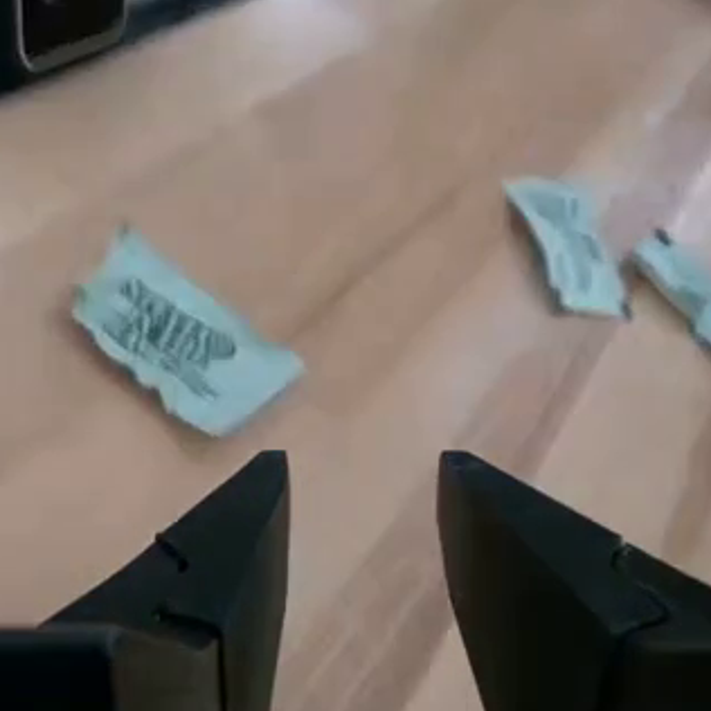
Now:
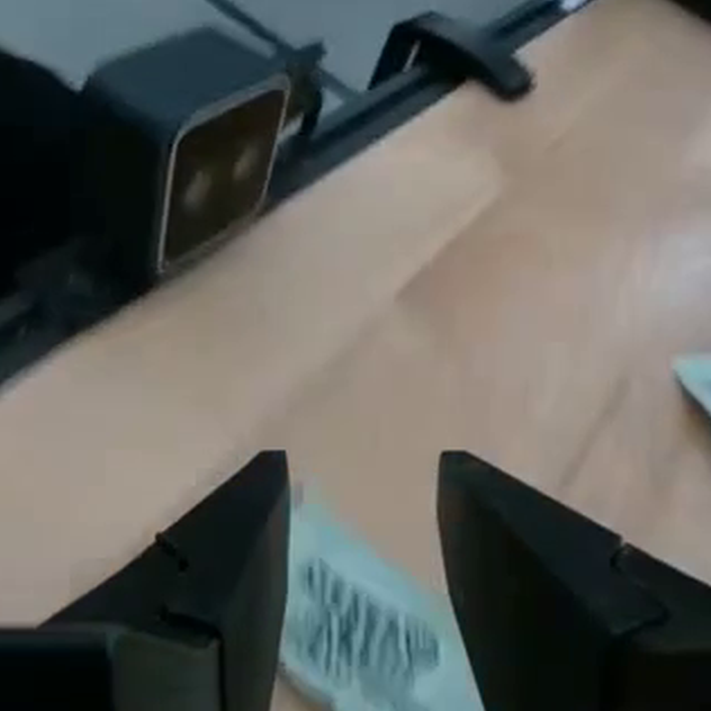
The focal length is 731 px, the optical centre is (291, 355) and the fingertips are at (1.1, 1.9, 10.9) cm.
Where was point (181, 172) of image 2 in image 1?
out of view
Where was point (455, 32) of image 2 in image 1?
out of view
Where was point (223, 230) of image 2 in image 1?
[88, 40]
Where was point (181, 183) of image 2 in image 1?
out of view
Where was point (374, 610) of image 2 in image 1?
[183, 321]
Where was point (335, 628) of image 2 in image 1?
[146, 326]
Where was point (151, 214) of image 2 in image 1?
out of view
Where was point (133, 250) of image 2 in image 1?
out of view
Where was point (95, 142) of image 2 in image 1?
out of view
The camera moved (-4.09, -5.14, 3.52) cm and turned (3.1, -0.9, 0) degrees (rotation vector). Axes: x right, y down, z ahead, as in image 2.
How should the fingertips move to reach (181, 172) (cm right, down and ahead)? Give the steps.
Same point in image 1: out of view, so can't triangulate
Depth by eye ~ 15.9 cm
Right of the camera = (x - centre x) * depth / focal length = (181 - 291) * 15.9 / 731 = -2.4 cm
Down from the camera = (y - centre y) * depth / focal length = (172 - 355) * 15.9 / 731 = -4.0 cm
From the fingertips = (right, down, depth) - fingertips = (-2.4, -4.0, 15.9) - (1.1, 1.9, 10.9) = (-3.5, -5.9, 5.0) cm
Between the fingers? no
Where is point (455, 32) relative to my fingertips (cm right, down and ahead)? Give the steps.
Same point in image 1: out of view, so can't triangulate
Depth by eye ~ 31.6 cm
Right of the camera ~ 7.2 cm
Down from the camera ~ -14.1 cm
From the fingertips = (right, down, depth) - fingertips = (7.2, -14.1, 31.6) - (1.1, 1.9, 10.9) = (6.1, -16.0, 20.7) cm
Between the fingers? no
